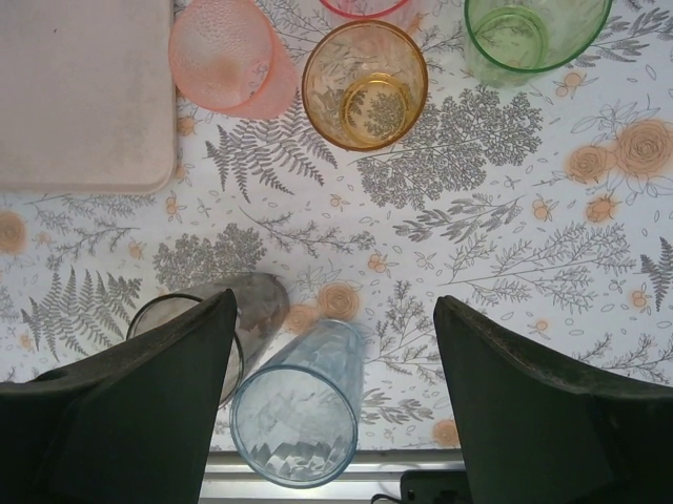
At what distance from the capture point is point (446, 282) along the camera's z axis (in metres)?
0.366

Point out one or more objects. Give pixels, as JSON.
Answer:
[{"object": "amber glass", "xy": [365, 82]}, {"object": "pink glass", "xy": [226, 58]}]

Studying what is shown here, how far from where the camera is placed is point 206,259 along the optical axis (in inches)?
15.92

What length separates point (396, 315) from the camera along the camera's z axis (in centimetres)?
37.8

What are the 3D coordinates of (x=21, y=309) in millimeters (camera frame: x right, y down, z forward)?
(-350, 65, 452)

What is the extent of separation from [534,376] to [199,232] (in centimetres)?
37.1

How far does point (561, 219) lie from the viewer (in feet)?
1.123

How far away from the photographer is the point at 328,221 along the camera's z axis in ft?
1.238

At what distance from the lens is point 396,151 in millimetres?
359

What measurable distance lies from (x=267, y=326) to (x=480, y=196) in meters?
0.206

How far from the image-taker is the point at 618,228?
1.100 ft

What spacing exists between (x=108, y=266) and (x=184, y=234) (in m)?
0.094

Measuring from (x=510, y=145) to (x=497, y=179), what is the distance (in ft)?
0.095

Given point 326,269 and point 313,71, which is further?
point 326,269

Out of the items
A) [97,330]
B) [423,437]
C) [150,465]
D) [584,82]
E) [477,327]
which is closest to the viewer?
[150,465]

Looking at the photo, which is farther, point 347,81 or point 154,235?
point 154,235

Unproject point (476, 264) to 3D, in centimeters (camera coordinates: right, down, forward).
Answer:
(12.0, 1.2, 35.9)

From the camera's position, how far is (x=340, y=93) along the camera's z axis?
35.0cm
